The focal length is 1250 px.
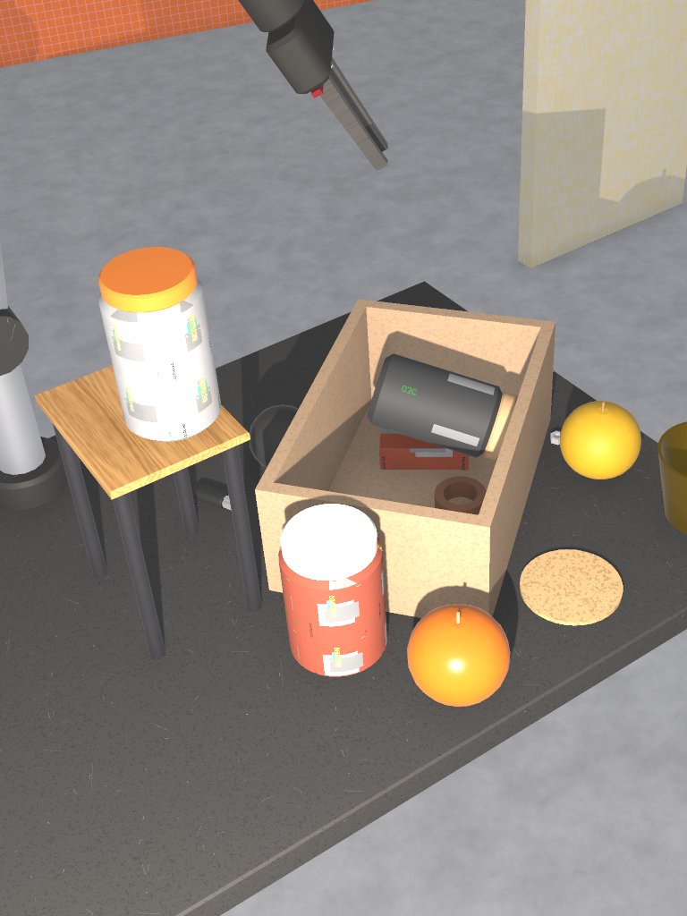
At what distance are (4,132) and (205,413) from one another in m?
2.829

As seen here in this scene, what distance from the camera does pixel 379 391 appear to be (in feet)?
3.820

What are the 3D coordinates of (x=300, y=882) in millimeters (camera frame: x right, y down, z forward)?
(-57, 560, 1654)

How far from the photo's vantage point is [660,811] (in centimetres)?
170.3

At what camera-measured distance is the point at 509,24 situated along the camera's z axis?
3.904 metres

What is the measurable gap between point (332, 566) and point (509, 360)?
1.235ft

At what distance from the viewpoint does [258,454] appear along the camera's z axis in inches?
48.06

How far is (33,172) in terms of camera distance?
10.890ft

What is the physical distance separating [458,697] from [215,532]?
322 millimetres

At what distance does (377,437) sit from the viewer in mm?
1280

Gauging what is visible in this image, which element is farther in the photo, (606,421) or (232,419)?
(606,421)

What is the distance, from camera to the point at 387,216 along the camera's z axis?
9.902ft

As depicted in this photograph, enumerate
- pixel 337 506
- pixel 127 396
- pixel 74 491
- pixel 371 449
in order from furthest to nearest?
1. pixel 371 449
2. pixel 74 491
3. pixel 337 506
4. pixel 127 396

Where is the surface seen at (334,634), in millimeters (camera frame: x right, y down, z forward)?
(-8, 141, 1003)

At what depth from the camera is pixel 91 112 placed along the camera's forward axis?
3592 mm

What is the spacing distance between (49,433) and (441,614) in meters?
1.596

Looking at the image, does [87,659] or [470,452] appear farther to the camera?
[470,452]

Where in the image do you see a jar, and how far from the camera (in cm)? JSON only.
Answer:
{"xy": [159, 343], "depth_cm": 91.0}
